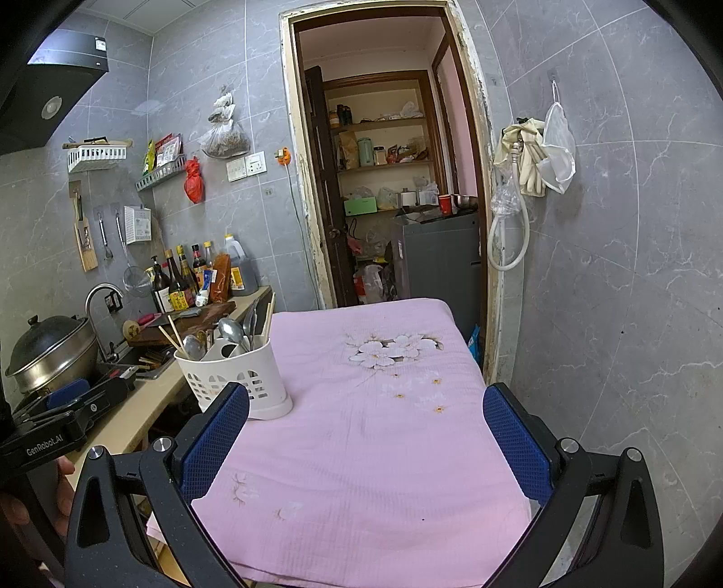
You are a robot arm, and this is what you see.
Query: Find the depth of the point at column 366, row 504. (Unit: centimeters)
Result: 24.9
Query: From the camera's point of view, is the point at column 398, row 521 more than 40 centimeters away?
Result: No
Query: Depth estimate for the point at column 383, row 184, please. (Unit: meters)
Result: 2.191
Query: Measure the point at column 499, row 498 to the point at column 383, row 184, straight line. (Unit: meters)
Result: 2.320
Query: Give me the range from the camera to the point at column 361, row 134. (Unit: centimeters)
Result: 202.9
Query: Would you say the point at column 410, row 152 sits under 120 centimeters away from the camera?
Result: No
